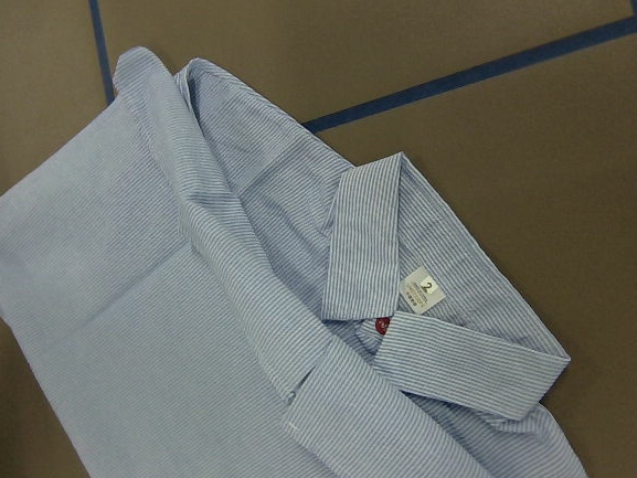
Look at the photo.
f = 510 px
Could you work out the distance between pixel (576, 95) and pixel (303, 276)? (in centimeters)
21.2 cm

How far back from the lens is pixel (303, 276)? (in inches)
14.7 in

